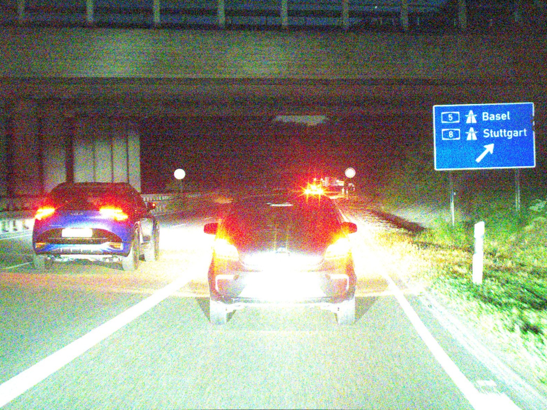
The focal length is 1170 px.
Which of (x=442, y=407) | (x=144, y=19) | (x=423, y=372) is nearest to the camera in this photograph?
(x=442, y=407)

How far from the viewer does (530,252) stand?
998 inches

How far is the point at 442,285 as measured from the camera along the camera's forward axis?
16.3 metres

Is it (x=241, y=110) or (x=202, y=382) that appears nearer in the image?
(x=202, y=382)

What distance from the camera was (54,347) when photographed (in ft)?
35.9

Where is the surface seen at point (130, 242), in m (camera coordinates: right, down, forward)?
(-2.43, 0.64, 19.89)

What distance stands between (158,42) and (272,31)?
353 centimetres

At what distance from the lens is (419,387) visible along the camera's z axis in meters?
8.92

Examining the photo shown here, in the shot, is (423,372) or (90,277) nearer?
(423,372)

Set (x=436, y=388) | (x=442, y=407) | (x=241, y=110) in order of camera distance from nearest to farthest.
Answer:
(x=442, y=407) < (x=436, y=388) < (x=241, y=110)

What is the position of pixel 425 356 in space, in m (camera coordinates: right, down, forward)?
(1.36, 1.35, 10.53)

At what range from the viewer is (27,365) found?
9.78 metres

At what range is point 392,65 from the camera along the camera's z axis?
3660 centimetres

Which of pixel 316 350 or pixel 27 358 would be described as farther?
pixel 316 350

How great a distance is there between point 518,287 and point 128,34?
20568 millimetres

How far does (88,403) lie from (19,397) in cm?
55

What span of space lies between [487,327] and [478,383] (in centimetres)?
278

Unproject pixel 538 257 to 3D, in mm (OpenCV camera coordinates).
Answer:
(5484, 1073, 24298)

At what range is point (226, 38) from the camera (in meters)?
35.3

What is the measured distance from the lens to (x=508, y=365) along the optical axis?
32.2 feet

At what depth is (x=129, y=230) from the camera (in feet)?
65.9

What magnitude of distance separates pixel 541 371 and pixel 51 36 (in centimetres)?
2716

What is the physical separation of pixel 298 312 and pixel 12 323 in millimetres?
3280
